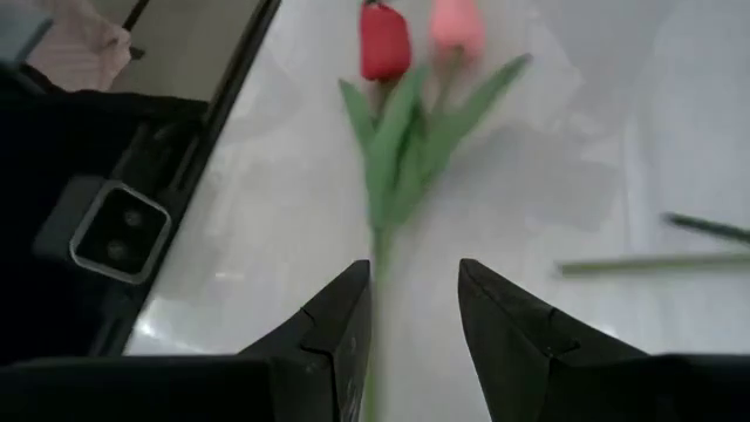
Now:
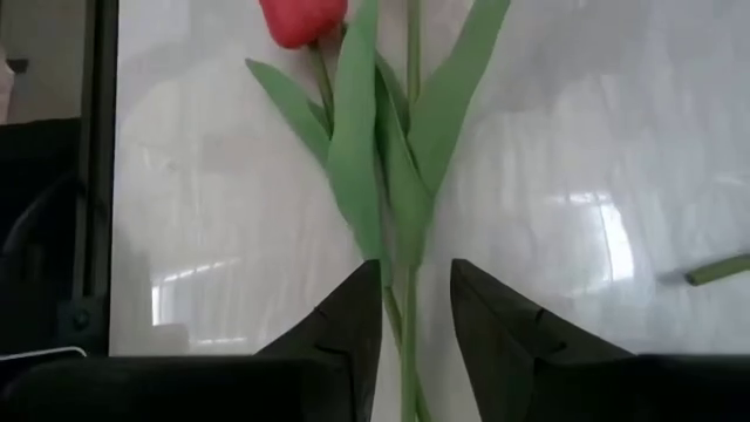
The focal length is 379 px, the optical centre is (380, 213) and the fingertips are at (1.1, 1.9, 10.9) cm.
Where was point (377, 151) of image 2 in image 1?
[398, 152]
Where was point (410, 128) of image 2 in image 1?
[425, 140]
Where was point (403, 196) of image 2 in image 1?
[405, 179]
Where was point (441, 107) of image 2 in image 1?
[444, 132]
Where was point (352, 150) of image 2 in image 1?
[385, 144]
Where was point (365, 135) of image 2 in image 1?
[396, 137]
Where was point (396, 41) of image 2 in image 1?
[432, 91]
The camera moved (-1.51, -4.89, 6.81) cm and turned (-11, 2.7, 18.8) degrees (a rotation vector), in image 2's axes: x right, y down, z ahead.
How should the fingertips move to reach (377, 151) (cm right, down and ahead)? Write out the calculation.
Same point in image 1: (398, 152)
Lens distortion: small
Corrected for the turn = (398, 152) rotated by (11, -2.7, -18.8) degrees = (347, 76)
Shift in y = 76 − 151 = -75 px
Pixels from centre = 76 − 213 = -137 px
Depth = (focal length × move down − pixels from centre × move ahead) ÷ shift = (379 × (-4.89) − (-137) × 6.81) ÷ (-75) = (-1853.31 − (-932.97)) ÷ (-75) = -920.34 ÷ (-75) = 12.3 cm
Right of the camera = (x − centre x) × depth ÷ focal length = (377 − 380) × 12.3 ÷ 379 = -0.1 cm
Down from the camera = (y − centre y) × depth ÷ focal length = (151 − 213) × 12.3 ÷ 379 = -2.0 cm
Offset = (right, down, depth) − fingertips = (-0.1, -2.0, 12.3) − (1.1, 1.9, 10.9) = (-1.2, -3.9, 1.4) cm
Between the fingers? no
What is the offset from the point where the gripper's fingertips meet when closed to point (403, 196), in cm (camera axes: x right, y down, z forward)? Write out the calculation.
Same point in image 1: (405, 179)
Lens distortion: small
Corrected for the turn = (405, 179) rotated by (11, -2.7, -18.8) degrees = (363, 101)
Shift in y = 101 − 196 = -95 px
Pixels from centre = 101 − 213 = -112 px
Depth = (focal length × move down − pixels from centre × move ahead) ÷ shift = (379 × (-4.89) − (-112) × 6.81) ÷ (-95) = (-1853.31 − (-762.72)) ÷ (-95) = -1090.59 ÷ (-95) = 11.5 cm
Right of the camera = (x − centre x) × depth ÷ focal length = (403 − 380) × 11.5 ÷ 379 = 0.7 cm
Down from the camera = (y − centre y) × depth ÷ focal length = (196 − 213) × 11.5 ÷ 379 = -0.5 cm
Offset = (right, down, depth) − fingertips = (0.7, -0.5, 11.5) − (1.1, 1.9, 10.9) = (-0.4, -2.4, 0.6) cm
Between the fingers? no
